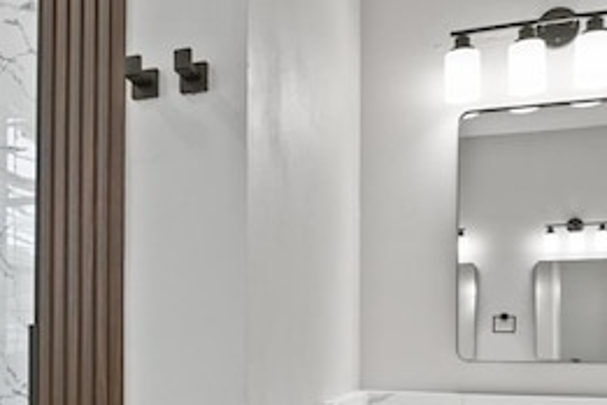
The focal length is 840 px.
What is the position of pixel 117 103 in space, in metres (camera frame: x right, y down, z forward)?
(-0.34, -0.18, 1.56)

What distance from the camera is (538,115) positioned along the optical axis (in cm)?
256

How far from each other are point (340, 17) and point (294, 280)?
2.96 ft

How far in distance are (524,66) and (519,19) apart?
0.59 feet

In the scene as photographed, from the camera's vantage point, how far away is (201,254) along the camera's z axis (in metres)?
1.48

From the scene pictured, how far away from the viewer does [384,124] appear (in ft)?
8.72

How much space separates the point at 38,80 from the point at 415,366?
1.45 metres

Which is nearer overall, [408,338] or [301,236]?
[301,236]

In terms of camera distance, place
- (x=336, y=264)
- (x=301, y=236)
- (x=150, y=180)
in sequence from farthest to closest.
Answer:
1. (x=336, y=264)
2. (x=301, y=236)
3. (x=150, y=180)

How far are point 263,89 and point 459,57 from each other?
1.10 meters

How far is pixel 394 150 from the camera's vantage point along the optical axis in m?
2.64

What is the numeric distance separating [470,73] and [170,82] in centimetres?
125

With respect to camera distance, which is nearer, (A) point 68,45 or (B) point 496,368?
(A) point 68,45

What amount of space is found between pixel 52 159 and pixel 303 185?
60cm

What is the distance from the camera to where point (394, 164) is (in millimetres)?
2643

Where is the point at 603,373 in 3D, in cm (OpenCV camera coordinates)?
(84, 49, 245)

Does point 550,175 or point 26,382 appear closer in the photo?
point 26,382

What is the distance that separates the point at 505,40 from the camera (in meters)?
2.63

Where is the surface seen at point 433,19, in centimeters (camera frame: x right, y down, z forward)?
(38, -53, 267)

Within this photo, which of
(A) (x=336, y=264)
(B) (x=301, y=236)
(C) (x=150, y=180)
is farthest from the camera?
(A) (x=336, y=264)

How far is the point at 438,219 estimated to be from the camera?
2596 mm

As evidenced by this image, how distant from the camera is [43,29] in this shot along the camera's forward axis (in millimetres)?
1628

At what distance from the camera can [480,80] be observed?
2606 millimetres
